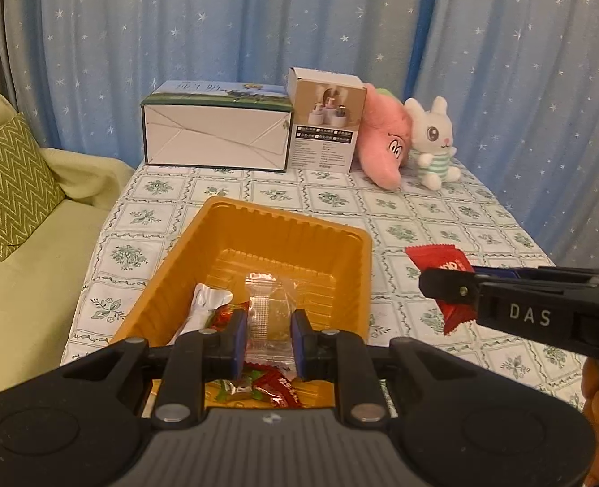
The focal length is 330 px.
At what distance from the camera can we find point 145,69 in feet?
2.757

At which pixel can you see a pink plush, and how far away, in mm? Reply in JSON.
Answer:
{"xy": [383, 141], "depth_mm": 644}

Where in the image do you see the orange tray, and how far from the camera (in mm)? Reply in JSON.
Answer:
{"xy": [351, 266], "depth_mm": 409}

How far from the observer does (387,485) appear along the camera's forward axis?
0.042 metres

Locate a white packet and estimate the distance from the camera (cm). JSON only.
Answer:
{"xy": [200, 310], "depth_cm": 33.7}

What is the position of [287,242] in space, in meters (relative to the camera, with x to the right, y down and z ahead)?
(-0.015, -0.001, 0.434)

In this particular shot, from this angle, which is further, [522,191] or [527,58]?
[522,191]

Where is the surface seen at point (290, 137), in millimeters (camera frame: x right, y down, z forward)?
(-15, -196, 599)

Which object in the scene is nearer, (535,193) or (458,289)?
(458,289)

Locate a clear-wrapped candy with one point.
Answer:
(268, 310)

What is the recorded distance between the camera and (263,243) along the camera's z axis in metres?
0.439

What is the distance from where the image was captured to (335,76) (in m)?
0.589

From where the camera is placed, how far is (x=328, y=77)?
1.893 feet

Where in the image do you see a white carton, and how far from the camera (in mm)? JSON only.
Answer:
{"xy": [214, 131], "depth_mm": 565}

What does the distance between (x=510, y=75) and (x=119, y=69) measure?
1195 mm

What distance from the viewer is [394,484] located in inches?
1.68

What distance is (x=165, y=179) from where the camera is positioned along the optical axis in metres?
0.556

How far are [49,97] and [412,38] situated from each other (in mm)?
1257

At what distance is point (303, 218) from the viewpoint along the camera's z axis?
42.4cm

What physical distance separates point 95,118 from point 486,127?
4.278 feet

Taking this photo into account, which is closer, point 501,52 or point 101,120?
point 501,52

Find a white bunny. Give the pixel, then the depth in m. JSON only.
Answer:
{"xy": [432, 141], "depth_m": 0.622}

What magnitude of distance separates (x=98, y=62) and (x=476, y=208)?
1.181 meters
